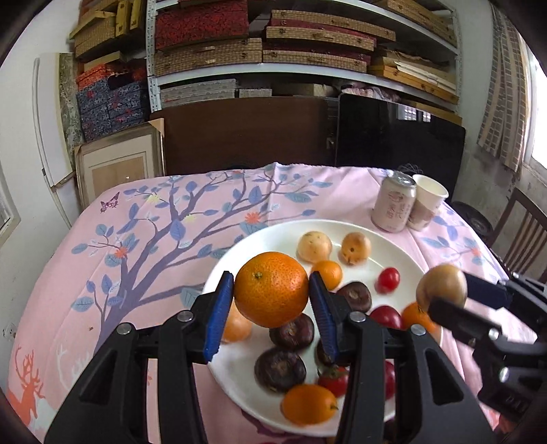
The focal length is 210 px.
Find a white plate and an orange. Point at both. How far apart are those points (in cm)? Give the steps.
White plate: pixel (232, 366), depth: about 15.1 cm
Orange: pixel (270, 286), depth: about 10.6 cm
Offset in the image plane: about 9.7 cm
Depth offset = 15.1 - 10.6 = 4.5 cm
Distance = sqrt(offset in the image plane^2 + depth offset^2) = sqrt(9.7^2 + 4.5^2) = 10.7 cm
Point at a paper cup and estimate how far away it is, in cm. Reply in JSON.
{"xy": [431, 193], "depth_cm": 26.3}
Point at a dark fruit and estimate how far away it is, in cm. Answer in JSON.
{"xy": [280, 370], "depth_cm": 13.8}
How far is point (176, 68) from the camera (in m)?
0.73
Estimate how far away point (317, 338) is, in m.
0.18
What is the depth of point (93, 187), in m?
0.90
